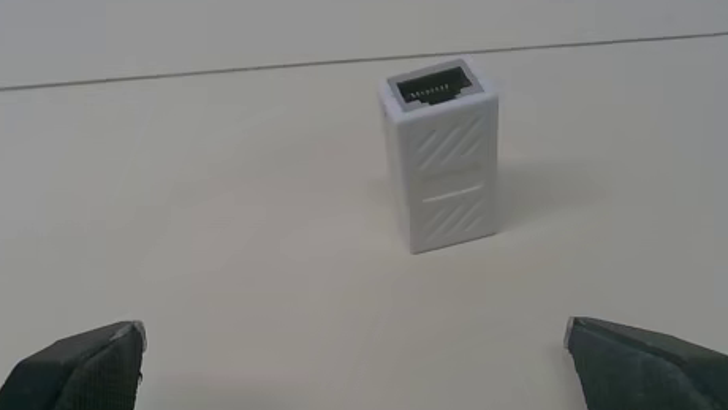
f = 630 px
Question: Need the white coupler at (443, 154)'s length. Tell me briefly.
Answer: Somewhere around 4.1 cm.

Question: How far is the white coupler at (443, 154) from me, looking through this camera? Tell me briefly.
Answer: Close to 13.1 cm.

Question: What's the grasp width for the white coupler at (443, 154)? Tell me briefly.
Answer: 2.1 cm or so.

